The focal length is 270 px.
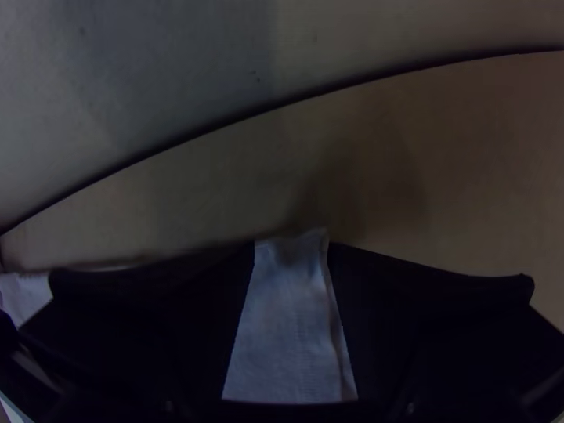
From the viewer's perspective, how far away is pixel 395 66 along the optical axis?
137 mm

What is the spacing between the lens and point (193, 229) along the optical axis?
0.141 metres

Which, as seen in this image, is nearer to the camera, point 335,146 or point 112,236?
point 335,146

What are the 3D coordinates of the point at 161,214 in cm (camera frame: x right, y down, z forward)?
(-7.0, 0.3, 14.8)

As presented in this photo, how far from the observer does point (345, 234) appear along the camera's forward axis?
12.3 cm

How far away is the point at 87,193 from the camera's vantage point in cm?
16.8

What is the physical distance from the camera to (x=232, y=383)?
0.405ft

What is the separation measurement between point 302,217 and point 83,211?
167 millimetres

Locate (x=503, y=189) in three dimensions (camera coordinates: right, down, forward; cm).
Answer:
(11.5, -0.8, 10.6)

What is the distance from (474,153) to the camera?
11.2 cm

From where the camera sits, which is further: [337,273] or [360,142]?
[360,142]

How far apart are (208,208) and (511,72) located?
0.210m

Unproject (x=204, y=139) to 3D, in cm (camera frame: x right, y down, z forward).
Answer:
(-4.5, -4.1, 14.8)

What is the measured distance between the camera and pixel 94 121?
0.428 feet

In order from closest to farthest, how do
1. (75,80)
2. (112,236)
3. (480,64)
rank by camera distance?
(75,80)
(480,64)
(112,236)

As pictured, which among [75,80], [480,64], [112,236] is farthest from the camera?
[112,236]

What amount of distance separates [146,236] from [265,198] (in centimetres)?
7.9

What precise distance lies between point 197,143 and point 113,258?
0.313 feet

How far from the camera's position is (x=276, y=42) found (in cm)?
11.1

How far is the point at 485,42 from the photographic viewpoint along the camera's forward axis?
114mm

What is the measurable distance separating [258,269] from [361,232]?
0.169 feet

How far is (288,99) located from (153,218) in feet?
0.360
